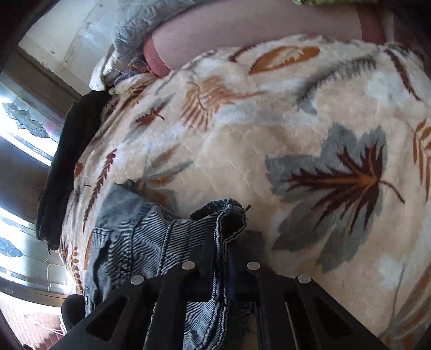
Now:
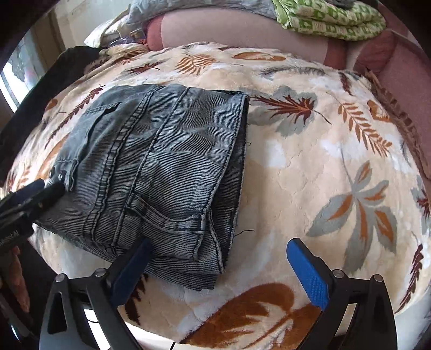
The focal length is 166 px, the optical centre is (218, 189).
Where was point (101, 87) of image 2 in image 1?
[114, 153]
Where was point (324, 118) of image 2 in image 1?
[397, 194]
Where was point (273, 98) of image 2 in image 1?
[321, 166]
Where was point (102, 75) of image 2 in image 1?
[114, 128]
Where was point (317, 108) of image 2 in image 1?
[388, 170]
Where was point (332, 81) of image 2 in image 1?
[390, 76]
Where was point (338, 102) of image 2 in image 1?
[410, 130]
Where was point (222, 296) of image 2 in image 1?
out of view
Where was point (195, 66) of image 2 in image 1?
[202, 109]
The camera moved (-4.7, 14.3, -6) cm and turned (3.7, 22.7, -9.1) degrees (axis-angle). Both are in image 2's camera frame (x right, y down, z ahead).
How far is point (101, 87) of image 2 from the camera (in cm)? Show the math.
In image 1: (114, 153)
Lens distortion: too large to triangulate
Depth by eye ≈ 28.4 cm
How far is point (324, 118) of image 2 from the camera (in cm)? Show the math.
In image 1: (397, 194)
Lens distortion: too large to triangulate
Depth by eye ≈ 19.9 cm
